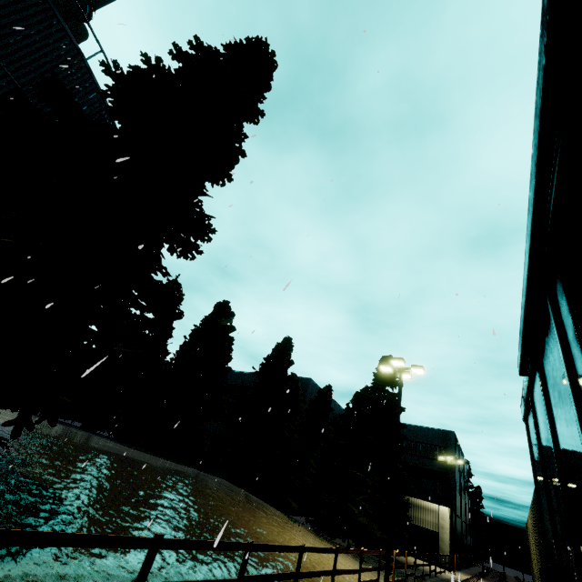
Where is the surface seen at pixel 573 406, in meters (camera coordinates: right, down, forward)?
(2.04, 0.83, 2.11)

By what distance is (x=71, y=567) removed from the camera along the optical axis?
4754 mm

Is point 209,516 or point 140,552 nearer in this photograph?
point 140,552

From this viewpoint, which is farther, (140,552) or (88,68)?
(88,68)

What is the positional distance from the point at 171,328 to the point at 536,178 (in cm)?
3495

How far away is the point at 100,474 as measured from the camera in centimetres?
1000

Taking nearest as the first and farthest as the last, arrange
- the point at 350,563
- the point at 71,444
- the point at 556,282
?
the point at 556,282 → the point at 71,444 → the point at 350,563

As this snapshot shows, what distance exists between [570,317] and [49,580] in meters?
7.24

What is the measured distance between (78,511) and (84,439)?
1061cm

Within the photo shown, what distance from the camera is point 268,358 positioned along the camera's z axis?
98.2 ft

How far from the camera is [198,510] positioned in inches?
436

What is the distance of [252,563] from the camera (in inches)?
332

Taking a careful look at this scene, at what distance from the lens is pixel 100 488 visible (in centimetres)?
873

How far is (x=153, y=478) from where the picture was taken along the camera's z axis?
40.9 feet

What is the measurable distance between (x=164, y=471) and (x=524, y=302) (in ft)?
55.9

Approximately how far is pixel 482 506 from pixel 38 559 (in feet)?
349

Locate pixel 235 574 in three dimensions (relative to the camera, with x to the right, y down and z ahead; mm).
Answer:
(-1429, 7240, 7438)

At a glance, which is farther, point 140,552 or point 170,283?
point 170,283

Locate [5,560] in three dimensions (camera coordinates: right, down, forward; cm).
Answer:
(-420, 397, 429)

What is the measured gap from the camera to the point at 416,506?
33.2 m

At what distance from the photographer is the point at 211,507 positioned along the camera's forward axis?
484 inches

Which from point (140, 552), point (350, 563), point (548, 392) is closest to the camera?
point (548, 392)

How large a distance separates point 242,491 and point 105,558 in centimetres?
1755
